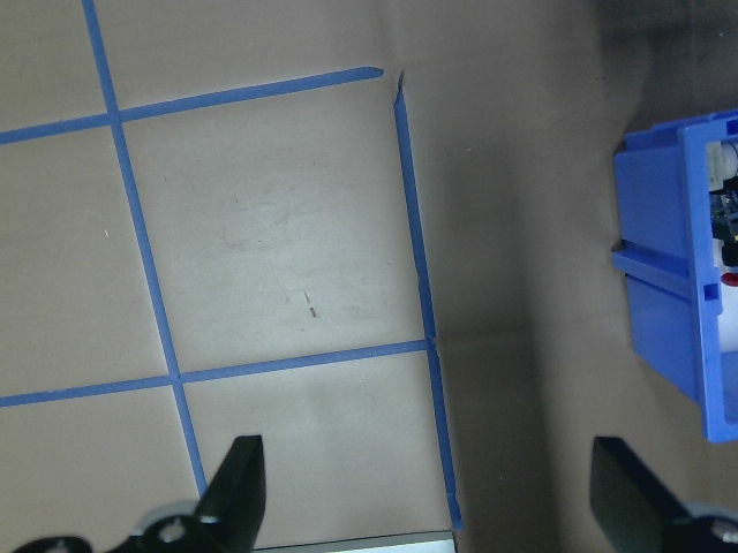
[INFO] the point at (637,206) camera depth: 41.4 cm
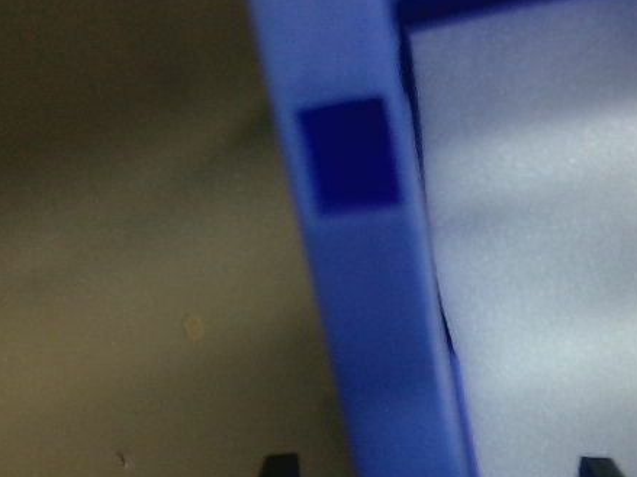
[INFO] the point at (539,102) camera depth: 17.9 cm
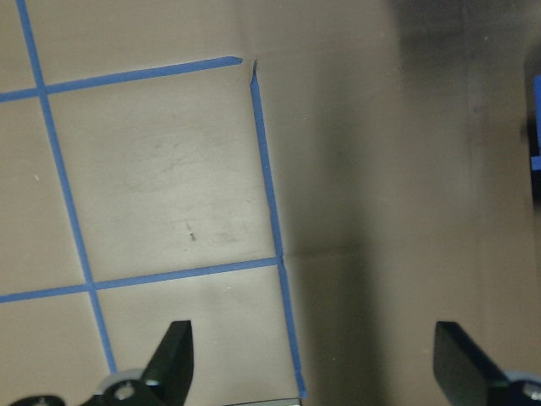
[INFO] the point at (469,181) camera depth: 45.6 cm
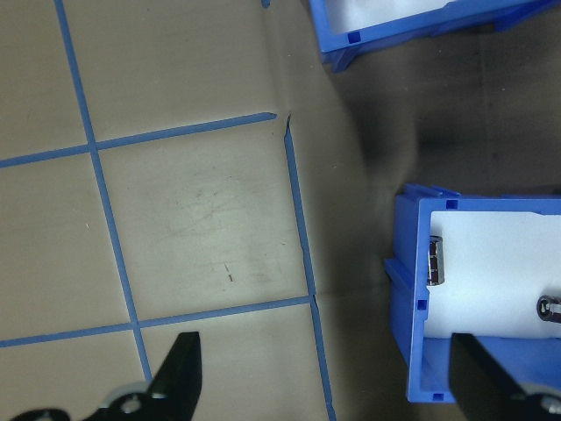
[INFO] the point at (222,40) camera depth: 48.0 cm
